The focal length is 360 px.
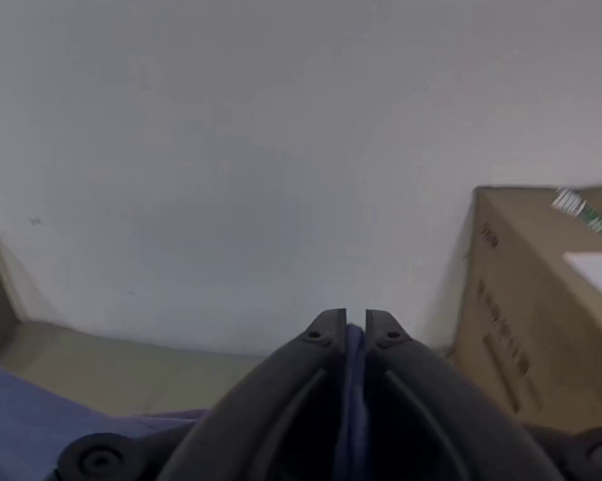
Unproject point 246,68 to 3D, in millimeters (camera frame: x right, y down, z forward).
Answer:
(-125, -356, 689)

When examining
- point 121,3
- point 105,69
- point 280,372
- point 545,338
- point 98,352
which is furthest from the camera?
point 98,352

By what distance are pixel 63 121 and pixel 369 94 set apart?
789mm

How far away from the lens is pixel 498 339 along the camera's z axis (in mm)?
645

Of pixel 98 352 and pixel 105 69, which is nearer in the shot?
pixel 105 69

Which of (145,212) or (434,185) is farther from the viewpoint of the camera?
(145,212)

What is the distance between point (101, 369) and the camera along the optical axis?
0.940m

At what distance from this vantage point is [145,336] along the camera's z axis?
106.7cm

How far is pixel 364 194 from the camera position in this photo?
0.792 m

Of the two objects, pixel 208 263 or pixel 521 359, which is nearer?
pixel 521 359

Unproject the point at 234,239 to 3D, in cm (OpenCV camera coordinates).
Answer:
(-16.5, 0.1, 87.8)

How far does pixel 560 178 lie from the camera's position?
72.0cm

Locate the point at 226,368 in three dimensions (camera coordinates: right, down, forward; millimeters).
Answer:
(-213, 365, 973)

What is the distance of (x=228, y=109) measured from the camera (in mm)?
734

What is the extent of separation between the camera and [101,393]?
0.862m

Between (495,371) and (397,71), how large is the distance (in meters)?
0.669

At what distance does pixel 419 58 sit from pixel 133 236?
2.742ft

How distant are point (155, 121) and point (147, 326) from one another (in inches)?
24.64

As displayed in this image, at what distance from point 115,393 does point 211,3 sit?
100.2cm

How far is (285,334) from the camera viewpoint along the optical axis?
99.9cm

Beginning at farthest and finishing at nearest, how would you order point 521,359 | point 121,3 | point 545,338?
point 121,3 → point 521,359 → point 545,338

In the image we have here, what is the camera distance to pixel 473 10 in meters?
0.570

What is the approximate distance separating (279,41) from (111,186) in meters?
0.562
